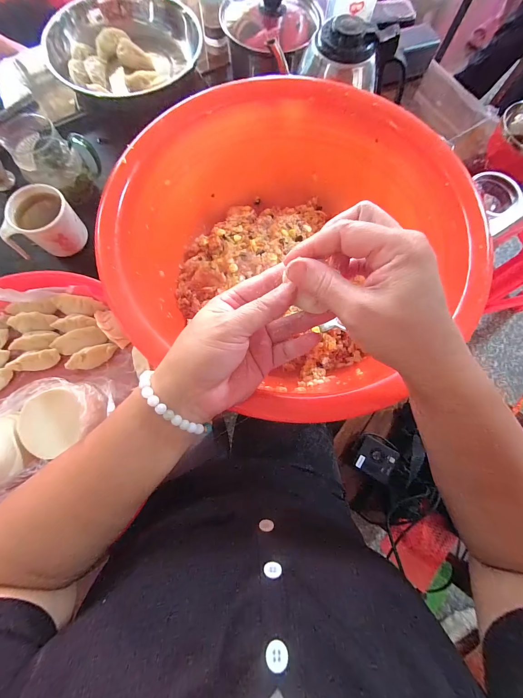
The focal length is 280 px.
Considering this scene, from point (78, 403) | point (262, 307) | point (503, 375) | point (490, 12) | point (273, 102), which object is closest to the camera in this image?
point (262, 307)

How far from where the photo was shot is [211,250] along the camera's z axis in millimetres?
387

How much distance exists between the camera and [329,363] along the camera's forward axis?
368 mm

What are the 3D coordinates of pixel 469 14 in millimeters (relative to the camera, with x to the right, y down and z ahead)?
(1280, -2053, 1706)

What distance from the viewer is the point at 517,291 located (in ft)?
3.898

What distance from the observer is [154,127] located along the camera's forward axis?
0.316 meters

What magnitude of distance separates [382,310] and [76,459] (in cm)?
24.0

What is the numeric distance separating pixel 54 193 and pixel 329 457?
0.587 meters

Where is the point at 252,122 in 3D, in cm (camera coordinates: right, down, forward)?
(-1.2, -29.7, 36.5)

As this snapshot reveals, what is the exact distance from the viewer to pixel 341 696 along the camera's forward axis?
151 mm

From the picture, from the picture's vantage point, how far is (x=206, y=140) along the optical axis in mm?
360

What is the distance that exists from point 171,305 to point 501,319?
1.440 m

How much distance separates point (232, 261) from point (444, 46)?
189.8cm

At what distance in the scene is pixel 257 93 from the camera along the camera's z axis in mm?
338

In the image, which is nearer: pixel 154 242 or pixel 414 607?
pixel 414 607

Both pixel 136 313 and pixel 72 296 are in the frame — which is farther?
pixel 72 296

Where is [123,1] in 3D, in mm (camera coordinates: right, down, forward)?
(-238, -600, 479)

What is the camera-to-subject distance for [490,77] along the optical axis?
130.0 cm

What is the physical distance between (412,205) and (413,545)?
0.663 metres

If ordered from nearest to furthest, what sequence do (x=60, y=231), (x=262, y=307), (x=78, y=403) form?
(x=262, y=307) → (x=78, y=403) → (x=60, y=231)

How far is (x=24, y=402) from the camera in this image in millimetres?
319

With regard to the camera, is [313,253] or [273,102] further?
[273,102]

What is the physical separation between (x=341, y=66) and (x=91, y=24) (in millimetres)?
461
